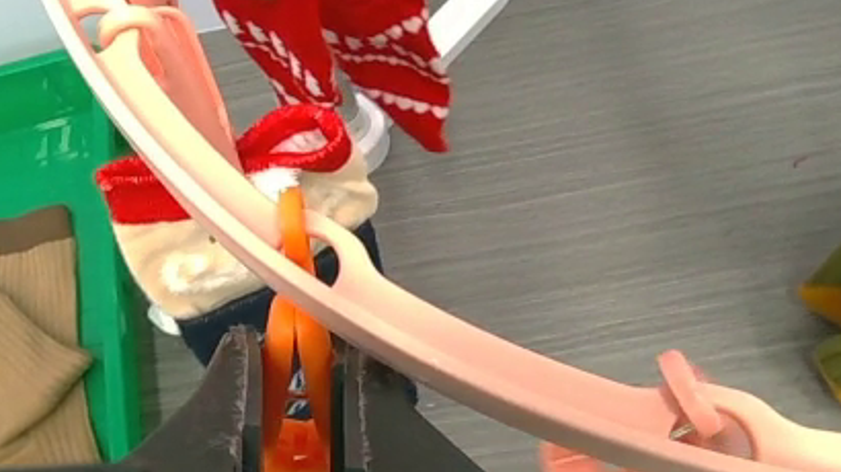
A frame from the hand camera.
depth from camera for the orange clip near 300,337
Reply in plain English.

It's about 131 mm away.

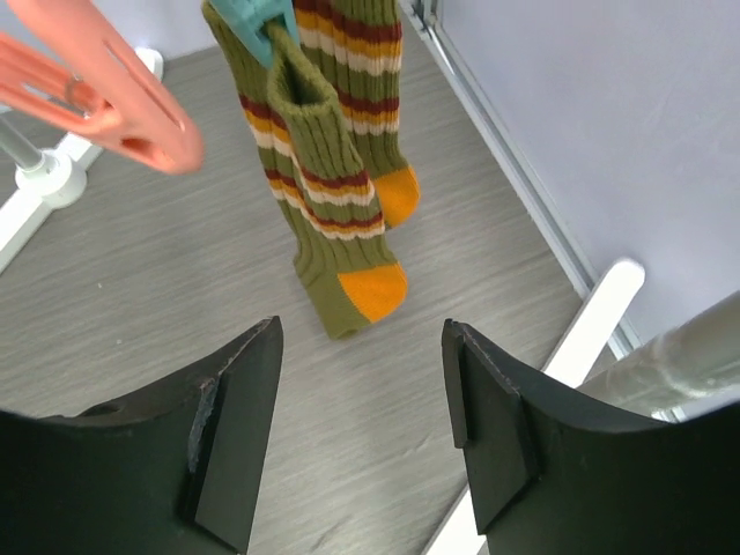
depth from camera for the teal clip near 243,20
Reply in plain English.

It's about 137 mm away.

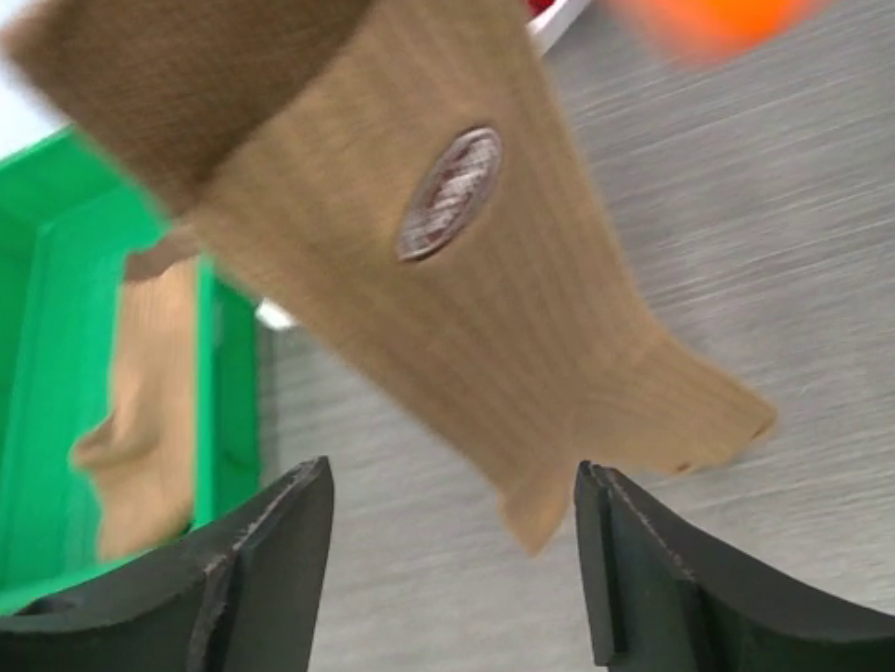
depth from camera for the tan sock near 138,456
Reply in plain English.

It's about 446 mm away.

